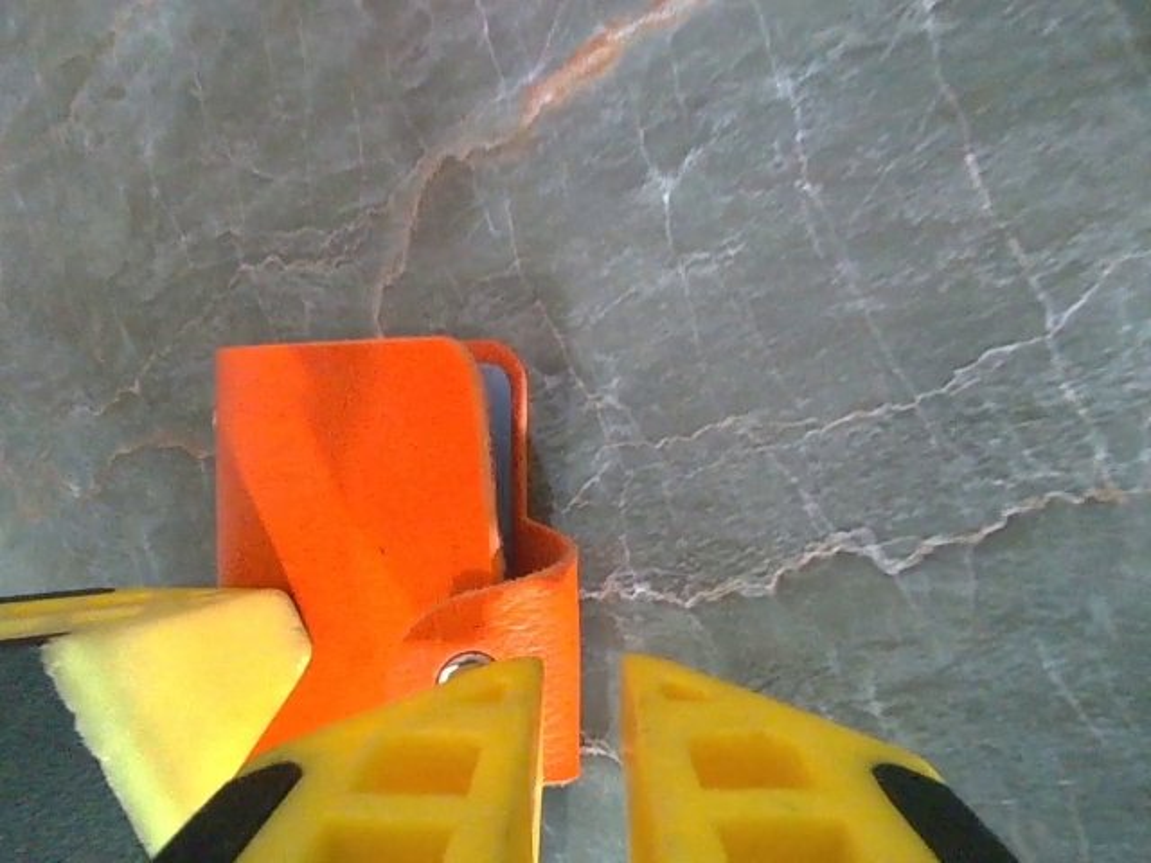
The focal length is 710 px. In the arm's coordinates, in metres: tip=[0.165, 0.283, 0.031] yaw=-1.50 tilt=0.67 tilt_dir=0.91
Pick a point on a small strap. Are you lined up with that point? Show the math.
Small strap: at (513, 621)
Going straight down, the gripper lands at: (645, 649)
Offset right in the picture ~ -0.013 m
Offset up in the picture ~ 0.007 m
Picture right, in the arm's axes = (cos(yaw), sin(yaw)) = (cos(-1.50), sin(-1.50)) = (0.071, -0.997)
Picture up, in the arm's axes = (-sin(yaw), cos(yaw)) = (0.997, 0.071)
Move = offset right * picture right + offset up * picture up = -0.013 * (0.071, -0.997) + 0.007 * (0.997, 0.071) = (0.006, 0.013) m
Goal = tip + move = (0.165, 0.283) + (0.006, 0.013) = (0.171, 0.296) m
Length of the move = sqrt(0.006**2 + 0.013**2) = 0.014 m
Lined up (within 0.02 m)? 0.014 < 0.02, so yes
